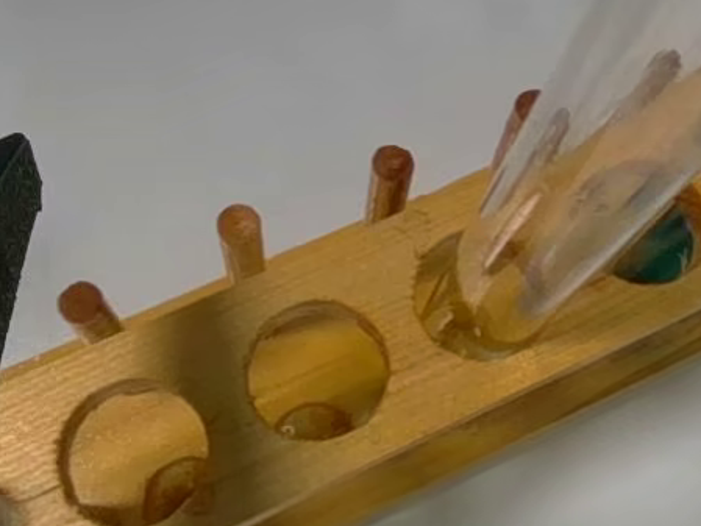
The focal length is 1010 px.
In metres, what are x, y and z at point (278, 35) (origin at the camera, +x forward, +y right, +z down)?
(0.277, -0.020, -0.064)

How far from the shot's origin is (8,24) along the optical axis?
0.277 metres

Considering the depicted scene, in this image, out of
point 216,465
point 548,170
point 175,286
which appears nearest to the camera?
point 548,170

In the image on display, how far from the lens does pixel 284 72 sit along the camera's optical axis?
273mm

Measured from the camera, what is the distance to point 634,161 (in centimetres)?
9.7

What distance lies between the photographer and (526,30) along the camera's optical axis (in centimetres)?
27.9

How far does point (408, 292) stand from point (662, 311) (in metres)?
0.041

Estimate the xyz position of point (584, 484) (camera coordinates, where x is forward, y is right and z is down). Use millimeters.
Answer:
(237, 54, 51)

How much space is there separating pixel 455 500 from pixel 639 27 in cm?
17.0

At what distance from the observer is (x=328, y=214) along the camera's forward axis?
10.15 inches

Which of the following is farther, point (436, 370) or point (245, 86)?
point (245, 86)

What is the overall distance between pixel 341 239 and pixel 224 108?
11.7cm

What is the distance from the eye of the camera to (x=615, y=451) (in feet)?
0.788

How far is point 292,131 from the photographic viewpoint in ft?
0.874

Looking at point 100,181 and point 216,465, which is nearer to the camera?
point 216,465

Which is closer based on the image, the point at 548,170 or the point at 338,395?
the point at 548,170

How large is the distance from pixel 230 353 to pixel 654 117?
85 millimetres

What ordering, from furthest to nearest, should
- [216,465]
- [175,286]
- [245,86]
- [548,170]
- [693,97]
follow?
[245,86], [175,286], [216,465], [548,170], [693,97]

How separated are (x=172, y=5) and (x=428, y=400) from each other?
0.168m

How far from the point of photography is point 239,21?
0.279m

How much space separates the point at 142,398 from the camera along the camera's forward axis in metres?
0.157

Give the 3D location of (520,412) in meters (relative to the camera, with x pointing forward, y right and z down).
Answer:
(0.227, 0.038, 0.033)

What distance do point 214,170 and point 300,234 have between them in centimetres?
2.9
